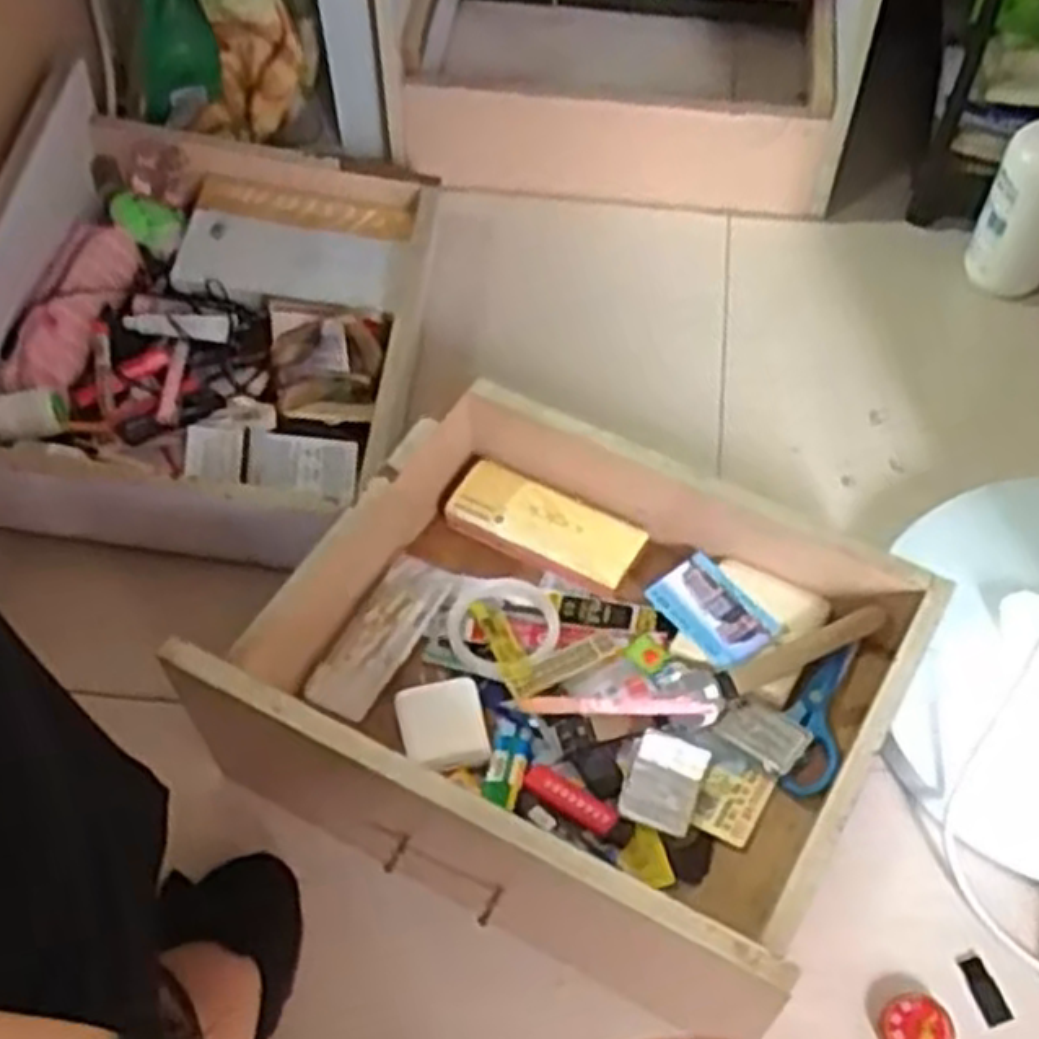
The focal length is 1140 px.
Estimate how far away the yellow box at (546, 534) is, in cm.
82.5
